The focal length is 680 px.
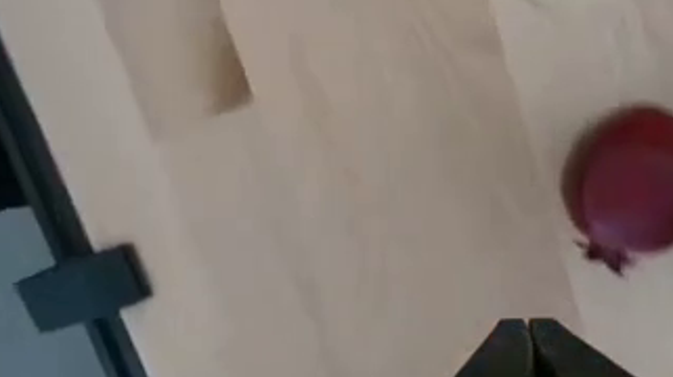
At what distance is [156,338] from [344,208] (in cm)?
10.6

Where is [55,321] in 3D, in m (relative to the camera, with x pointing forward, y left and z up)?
(0.316, 0.120, -0.059)

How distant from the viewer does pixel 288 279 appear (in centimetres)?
27.6

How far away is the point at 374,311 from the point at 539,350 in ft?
0.601

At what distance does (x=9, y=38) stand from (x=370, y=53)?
147 mm

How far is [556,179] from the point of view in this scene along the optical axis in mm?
233

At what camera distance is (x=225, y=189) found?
277 mm

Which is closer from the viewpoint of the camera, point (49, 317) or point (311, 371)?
point (311, 371)

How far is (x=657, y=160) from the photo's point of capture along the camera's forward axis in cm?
18.6

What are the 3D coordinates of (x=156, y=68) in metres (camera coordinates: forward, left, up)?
(0.277, 0.067, 0.045)

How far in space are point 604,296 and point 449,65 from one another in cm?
10.1

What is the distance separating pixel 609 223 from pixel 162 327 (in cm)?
19.5

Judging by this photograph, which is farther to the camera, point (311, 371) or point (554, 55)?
point (311, 371)

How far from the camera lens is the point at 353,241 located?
0.866 feet

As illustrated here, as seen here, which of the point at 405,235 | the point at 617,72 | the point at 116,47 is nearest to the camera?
the point at 617,72

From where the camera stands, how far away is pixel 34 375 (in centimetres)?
132.5

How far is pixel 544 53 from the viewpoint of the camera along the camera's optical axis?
226 mm

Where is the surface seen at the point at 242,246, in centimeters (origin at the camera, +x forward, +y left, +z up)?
(28.0, 3.6, -2.3)

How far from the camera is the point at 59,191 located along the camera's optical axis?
0.303m

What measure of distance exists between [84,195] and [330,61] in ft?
0.397

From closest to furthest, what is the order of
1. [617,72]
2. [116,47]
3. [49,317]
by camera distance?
[617,72] < [116,47] < [49,317]

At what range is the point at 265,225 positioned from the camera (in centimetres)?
27.5

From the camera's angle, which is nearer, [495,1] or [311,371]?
[495,1]
